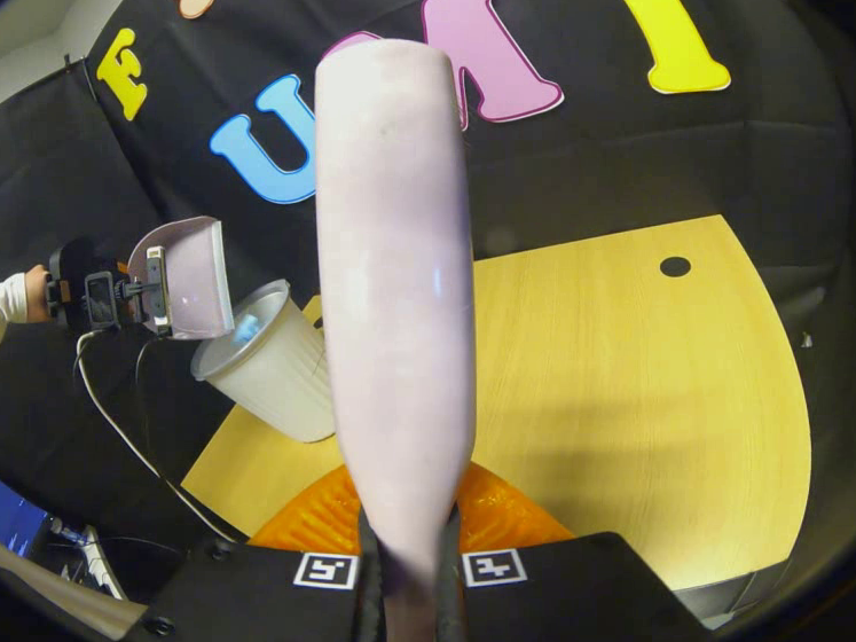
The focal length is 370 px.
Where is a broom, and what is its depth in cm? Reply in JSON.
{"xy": [395, 296], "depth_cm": 7.9}
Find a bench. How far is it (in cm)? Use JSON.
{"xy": [636, 399], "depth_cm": 34.2}
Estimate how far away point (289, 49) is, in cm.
51.4
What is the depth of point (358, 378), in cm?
8.3
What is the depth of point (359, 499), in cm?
9.7
